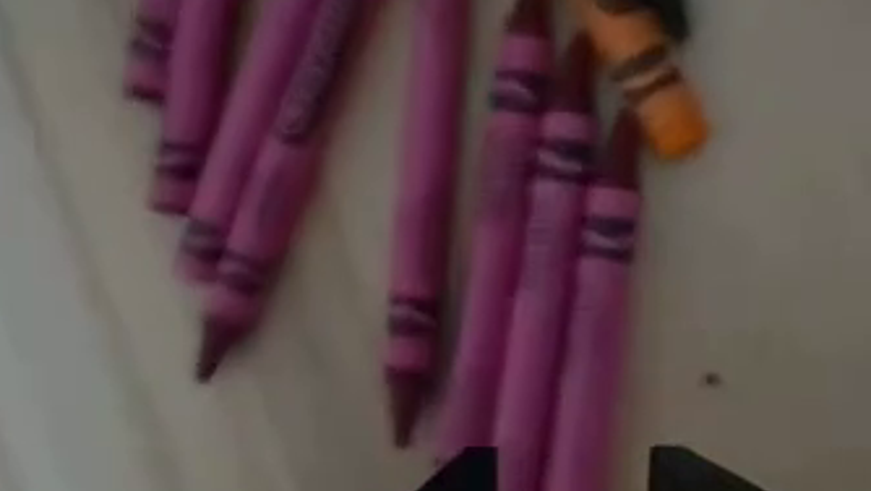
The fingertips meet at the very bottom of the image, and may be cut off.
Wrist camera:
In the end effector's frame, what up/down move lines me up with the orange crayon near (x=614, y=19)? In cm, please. up 5.7 cm
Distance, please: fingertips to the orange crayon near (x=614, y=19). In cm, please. 6.7 cm
